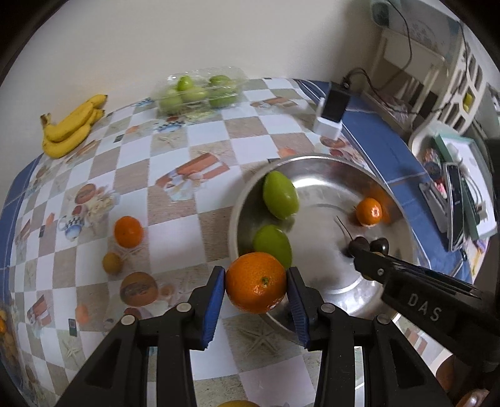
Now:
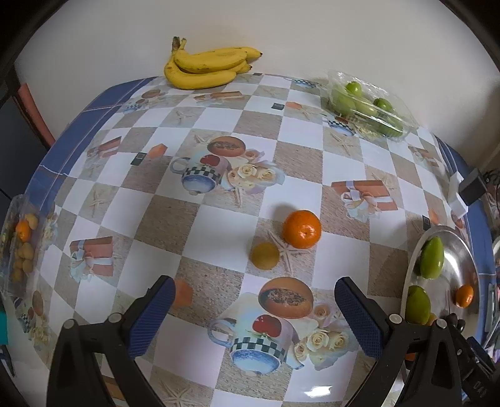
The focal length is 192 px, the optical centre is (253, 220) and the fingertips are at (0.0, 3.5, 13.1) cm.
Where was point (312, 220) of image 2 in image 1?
[127, 222]
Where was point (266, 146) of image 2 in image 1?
[109, 178]
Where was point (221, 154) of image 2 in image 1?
[82, 202]
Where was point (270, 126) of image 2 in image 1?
[112, 159]
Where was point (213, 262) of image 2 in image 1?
[91, 282]
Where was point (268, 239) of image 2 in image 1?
[114, 250]
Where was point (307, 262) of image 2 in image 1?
[144, 255]
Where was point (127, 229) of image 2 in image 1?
[48, 284]
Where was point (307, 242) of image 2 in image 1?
[129, 240]
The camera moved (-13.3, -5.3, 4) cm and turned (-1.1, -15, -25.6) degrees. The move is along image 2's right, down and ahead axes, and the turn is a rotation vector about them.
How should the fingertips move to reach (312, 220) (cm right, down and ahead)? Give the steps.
In image 1: (127, 222)
Lens distortion: too large to triangulate
Depth by eye ≈ 17.1 cm
Right of the camera = (x − centre x) × depth ÷ focal length = (312 − 253) × 17.1 ÷ 192 = 5.3 cm
Down from the camera = (y − centre y) × depth ÷ focal length = (220 − 220) × 17.1 ÷ 192 = 0.0 cm
From the fingertips = (right, down, depth) − fingertips = (5.3, 0.0, 17.1) − (0.0, 3.5, 13.1) = (5.3, -3.5, 4.0) cm
Would closing now pinch that exact spot? no
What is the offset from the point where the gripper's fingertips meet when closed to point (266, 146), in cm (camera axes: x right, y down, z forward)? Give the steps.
In image 1: (109, 178)
Lens distortion: too large to triangulate
Depth by eye ≈ 24.9 cm
Right of the camera ≈ 1.8 cm
Down from the camera ≈ -10.2 cm
From the fingertips = (right, down, depth) − fingertips = (1.8, -10.2, 24.9) − (0.0, 3.5, 13.1) = (1.8, -13.7, 11.8) cm
Would closing now pinch that exact spot? no
